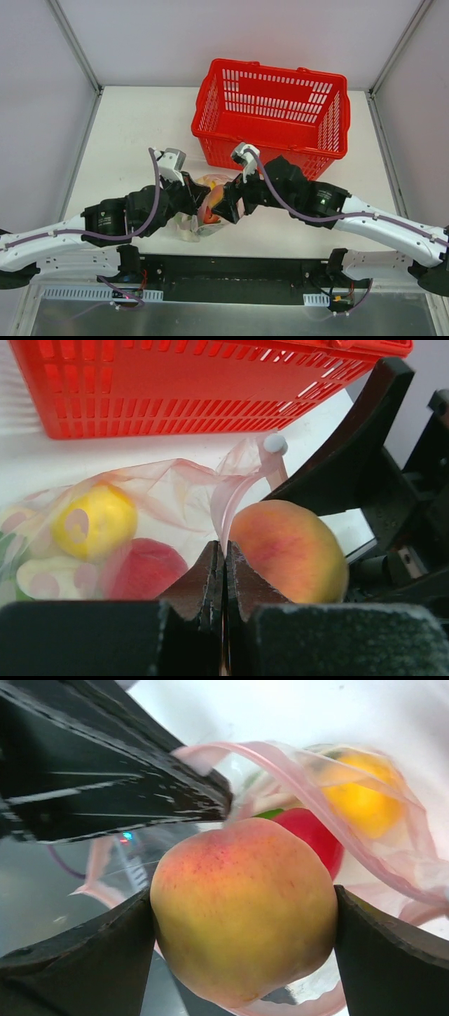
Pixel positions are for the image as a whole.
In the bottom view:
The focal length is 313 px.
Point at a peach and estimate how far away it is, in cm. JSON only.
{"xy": [244, 911], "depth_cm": 10.7}
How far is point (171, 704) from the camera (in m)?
0.528
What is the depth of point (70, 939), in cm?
8.5
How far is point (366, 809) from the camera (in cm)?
26.0
